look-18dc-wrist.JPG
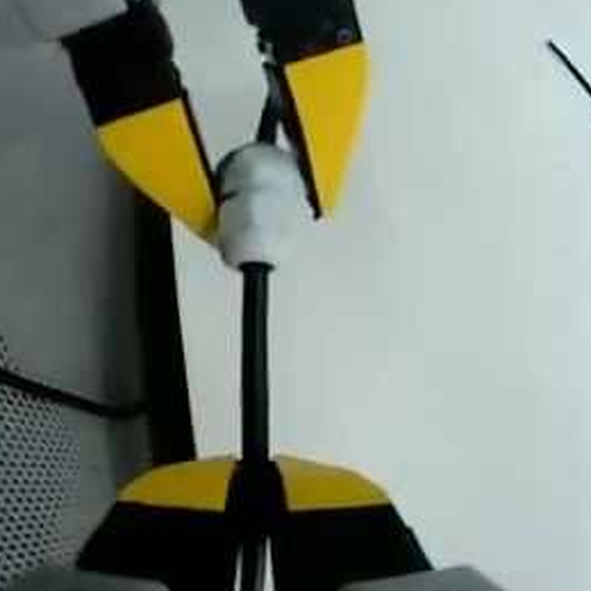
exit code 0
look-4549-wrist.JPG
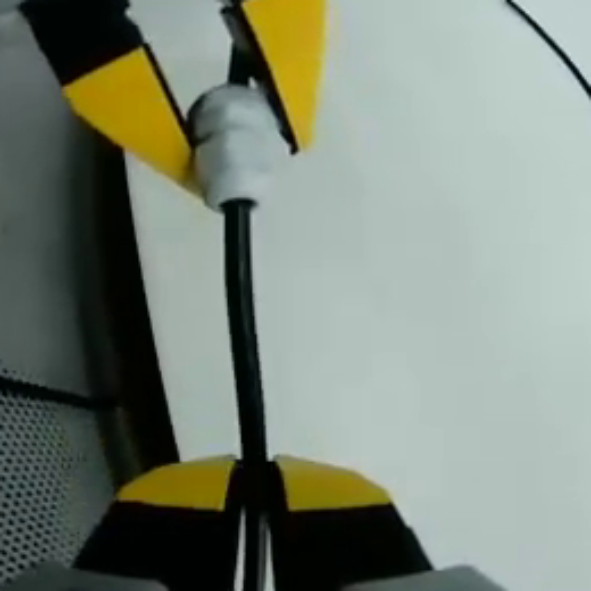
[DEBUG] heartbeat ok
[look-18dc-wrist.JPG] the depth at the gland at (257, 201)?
roughly 110 millimetres
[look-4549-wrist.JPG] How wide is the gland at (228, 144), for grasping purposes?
roughly 20 millimetres
